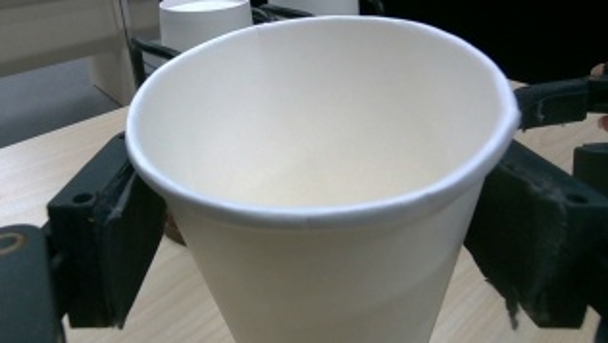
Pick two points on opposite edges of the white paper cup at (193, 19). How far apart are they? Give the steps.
Actual span ≈ 5.3 cm
Opposite edges: (160, 28), (250, 6)
Span in the image = √((250 - 160)² + (28 - 6)²) = 93 px
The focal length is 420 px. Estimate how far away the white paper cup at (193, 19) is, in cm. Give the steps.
Distance from the camera = focal length · actual span / span in the image = 420 · 5.3 / 93 = 23.9 cm
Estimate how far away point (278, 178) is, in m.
0.126
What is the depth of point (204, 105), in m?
0.099
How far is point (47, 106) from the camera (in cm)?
197.3
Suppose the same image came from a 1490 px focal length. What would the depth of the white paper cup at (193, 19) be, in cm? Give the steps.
Distance from the camera = focal length · actual span / span in the image = 1490 · 5.3 / 93 = 84.9 cm
